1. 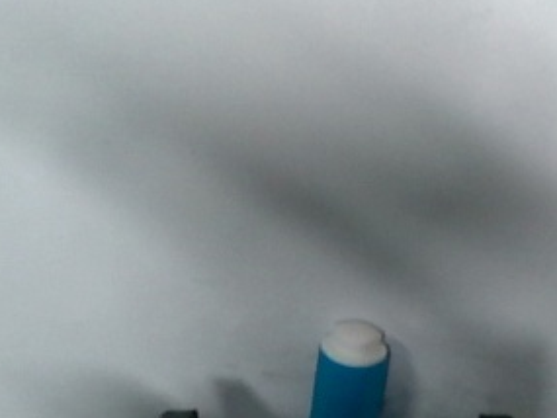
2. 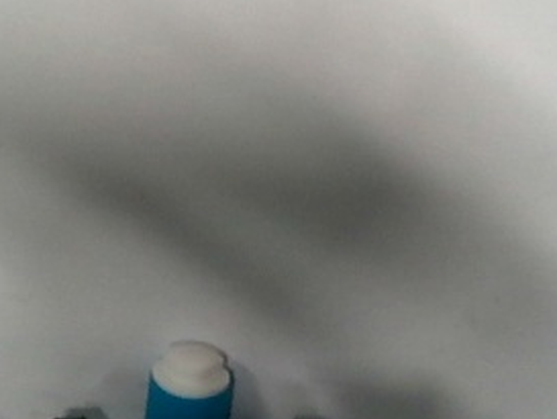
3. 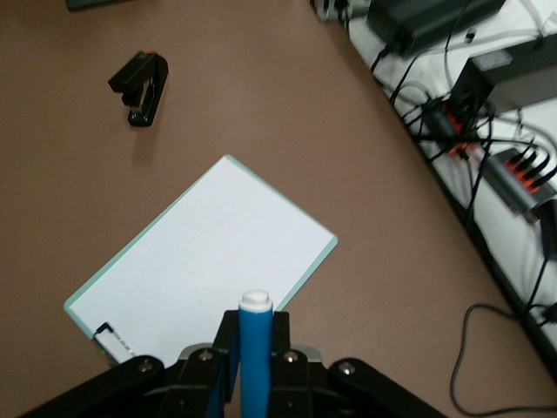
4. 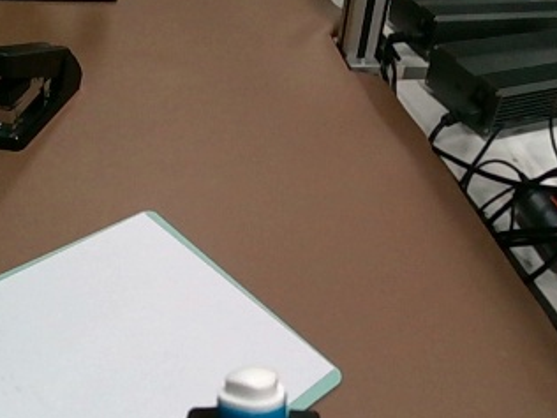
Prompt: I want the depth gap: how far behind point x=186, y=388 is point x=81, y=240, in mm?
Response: Point x=81, y=240 sits 101 mm further back.

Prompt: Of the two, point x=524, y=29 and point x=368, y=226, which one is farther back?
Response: I think point x=524, y=29.

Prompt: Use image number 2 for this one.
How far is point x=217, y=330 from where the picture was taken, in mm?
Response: Maybe 159 mm.

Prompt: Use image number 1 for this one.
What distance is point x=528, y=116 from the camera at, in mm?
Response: Roughly 162 mm from the viewpoint.

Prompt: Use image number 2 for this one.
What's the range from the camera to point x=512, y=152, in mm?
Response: Somewhere near 152 mm.

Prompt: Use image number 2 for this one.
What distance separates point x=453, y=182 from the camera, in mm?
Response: That's 153 mm.

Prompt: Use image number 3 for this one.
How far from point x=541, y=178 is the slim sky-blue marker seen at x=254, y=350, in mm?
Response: It's about 496 mm.

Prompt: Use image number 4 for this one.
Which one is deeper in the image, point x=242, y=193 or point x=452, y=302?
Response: It's point x=242, y=193.

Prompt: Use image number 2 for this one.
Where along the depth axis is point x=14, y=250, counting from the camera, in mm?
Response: The depth is 156 mm.

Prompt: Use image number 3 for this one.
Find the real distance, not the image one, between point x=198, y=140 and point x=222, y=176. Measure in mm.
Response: Around 81 mm, point to point.

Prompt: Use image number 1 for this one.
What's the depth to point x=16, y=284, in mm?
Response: Its depth is about 194 mm.

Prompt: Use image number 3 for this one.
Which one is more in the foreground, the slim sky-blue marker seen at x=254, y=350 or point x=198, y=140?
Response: the slim sky-blue marker seen at x=254, y=350

